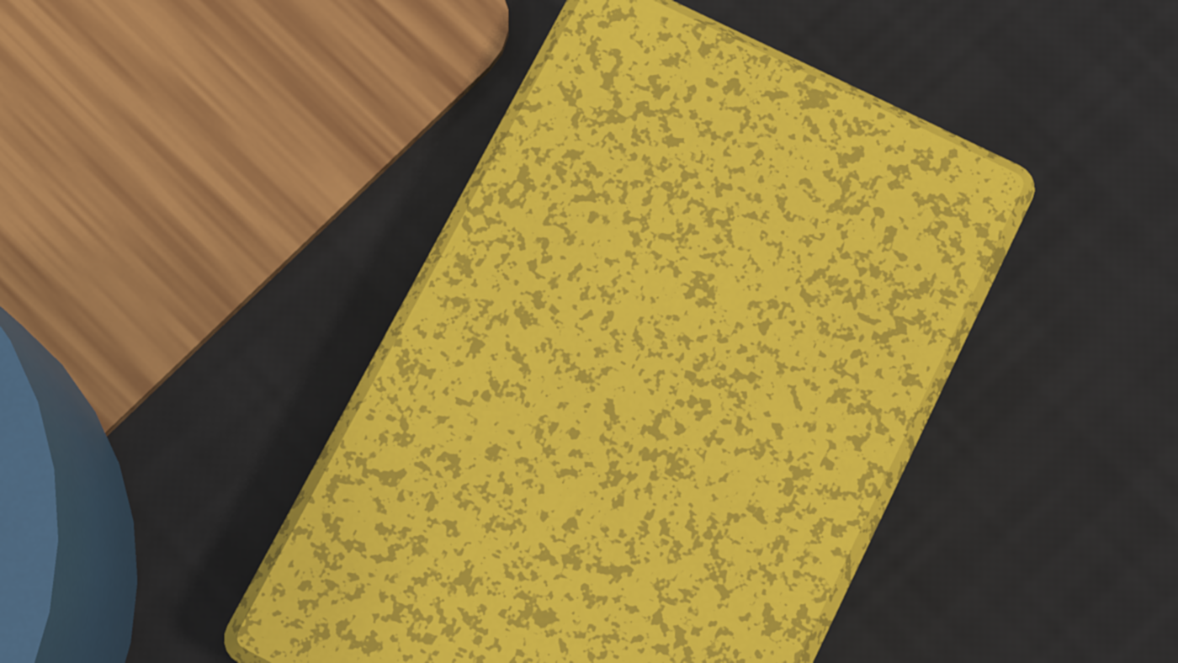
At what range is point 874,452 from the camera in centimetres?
27.8

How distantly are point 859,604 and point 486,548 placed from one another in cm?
6.1

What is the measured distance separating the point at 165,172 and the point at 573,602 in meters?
0.096

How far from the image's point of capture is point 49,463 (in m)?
0.254

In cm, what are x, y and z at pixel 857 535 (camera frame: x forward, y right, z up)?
(27.6, 3.7, -2.8)

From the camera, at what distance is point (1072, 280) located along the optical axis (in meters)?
0.313

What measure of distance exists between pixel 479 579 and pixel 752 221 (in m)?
0.063

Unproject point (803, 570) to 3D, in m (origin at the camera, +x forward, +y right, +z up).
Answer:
(0.274, 0.029, -0.032)

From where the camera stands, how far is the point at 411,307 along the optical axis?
0.282 meters

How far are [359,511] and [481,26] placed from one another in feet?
0.281

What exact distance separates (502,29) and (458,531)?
0.284 feet

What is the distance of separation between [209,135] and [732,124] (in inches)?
3.27

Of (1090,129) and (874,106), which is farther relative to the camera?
(1090,129)

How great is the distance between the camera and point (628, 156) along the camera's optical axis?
287 millimetres

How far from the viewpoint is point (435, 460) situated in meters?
0.277

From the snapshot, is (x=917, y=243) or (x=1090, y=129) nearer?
(x=917, y=243)

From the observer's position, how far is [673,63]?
29.1cm

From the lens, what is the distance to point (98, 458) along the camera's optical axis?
0.939ft

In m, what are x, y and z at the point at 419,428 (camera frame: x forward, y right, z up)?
(0.278, -0.023, -0.013)

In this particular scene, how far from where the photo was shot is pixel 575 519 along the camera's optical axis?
27.6cm
